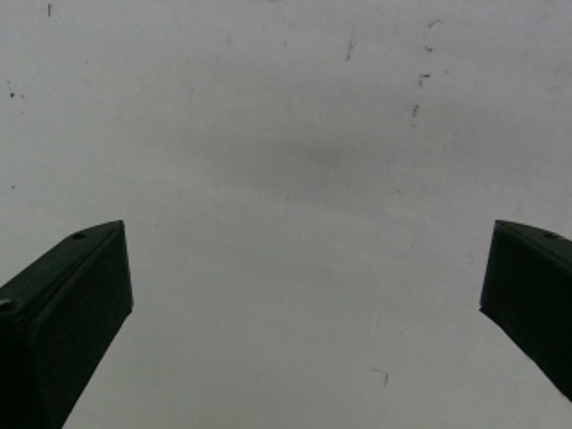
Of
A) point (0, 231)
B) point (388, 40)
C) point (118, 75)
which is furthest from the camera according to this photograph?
point (0, 231)

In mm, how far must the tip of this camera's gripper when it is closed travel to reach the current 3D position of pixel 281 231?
45

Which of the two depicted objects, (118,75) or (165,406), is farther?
(165,406)

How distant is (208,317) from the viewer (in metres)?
0.171

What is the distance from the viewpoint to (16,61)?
16.4cm

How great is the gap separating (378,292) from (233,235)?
0.063 meters

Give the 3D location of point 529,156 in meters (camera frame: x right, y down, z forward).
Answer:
(0.084, -0.020, 0.136)

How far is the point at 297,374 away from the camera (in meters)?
0.169

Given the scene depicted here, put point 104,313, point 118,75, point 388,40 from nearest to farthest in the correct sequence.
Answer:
point 104,313
point 388,40
point 118,75

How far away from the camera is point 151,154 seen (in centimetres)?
16.1

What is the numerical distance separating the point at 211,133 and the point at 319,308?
0.275 ft

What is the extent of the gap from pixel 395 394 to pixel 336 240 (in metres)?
0.069

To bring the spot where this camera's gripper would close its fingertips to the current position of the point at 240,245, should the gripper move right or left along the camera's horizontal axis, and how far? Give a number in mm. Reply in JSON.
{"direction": "left", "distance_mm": 23}

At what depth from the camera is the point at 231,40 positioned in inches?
5.77

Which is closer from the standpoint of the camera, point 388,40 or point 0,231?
point 388,40

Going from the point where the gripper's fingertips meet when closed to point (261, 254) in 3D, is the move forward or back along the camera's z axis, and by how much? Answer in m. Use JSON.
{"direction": "forward", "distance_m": 0.048}

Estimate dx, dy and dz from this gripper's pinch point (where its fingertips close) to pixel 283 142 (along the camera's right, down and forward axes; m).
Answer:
(-0.005, -0.034, 0.038)

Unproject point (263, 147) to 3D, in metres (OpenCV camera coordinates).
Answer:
(-0.009, -0.026, 0.152)

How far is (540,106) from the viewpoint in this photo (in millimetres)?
133

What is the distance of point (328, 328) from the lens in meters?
0.162

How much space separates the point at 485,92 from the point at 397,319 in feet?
0.293

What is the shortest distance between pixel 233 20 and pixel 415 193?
0.309 ft

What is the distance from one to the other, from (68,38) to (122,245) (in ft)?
0.393

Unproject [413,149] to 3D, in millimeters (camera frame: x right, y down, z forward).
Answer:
(46, -24, 143)

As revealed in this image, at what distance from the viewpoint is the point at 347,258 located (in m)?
0.155

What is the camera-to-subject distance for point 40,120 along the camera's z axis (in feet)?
0.551

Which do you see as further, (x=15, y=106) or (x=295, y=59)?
(x=15, y=106)
